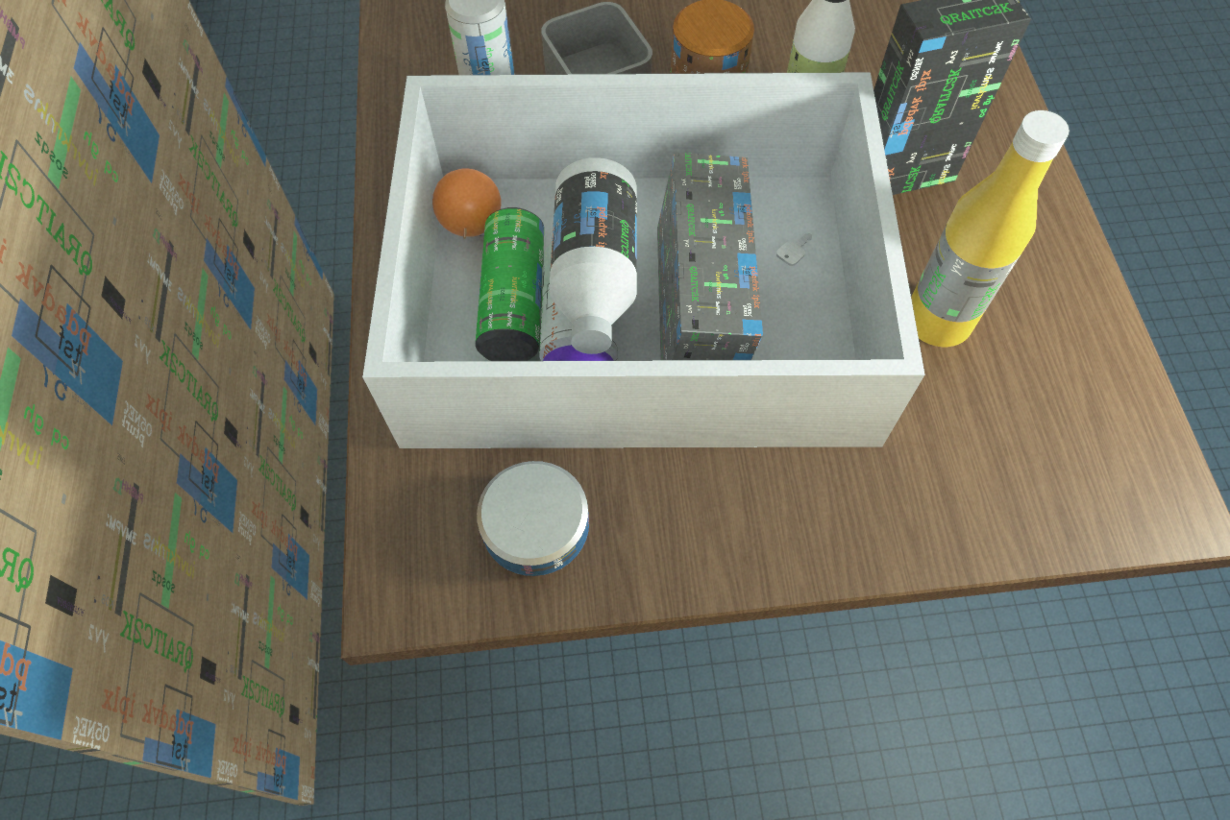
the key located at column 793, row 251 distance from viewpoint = 33.0 inches
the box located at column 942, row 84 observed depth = 29.7 inches
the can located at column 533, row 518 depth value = 27.1 inches
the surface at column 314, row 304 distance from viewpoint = 67.3 inches
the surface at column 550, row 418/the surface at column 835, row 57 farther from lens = the surface at column 835, row 57
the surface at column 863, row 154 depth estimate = 30.0 inches
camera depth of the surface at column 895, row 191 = 34.3 inches
